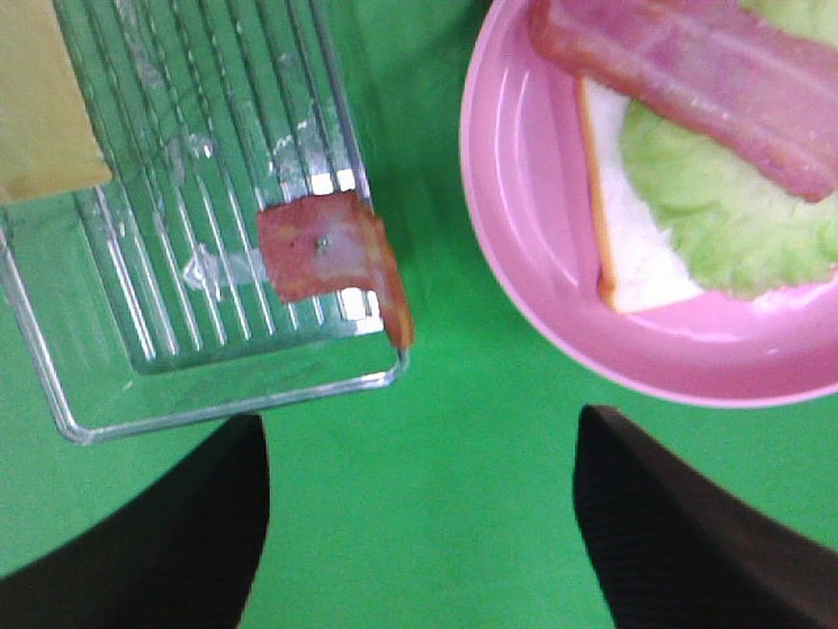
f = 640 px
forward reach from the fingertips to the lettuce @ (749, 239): 12.8 cm
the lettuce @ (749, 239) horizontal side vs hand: right
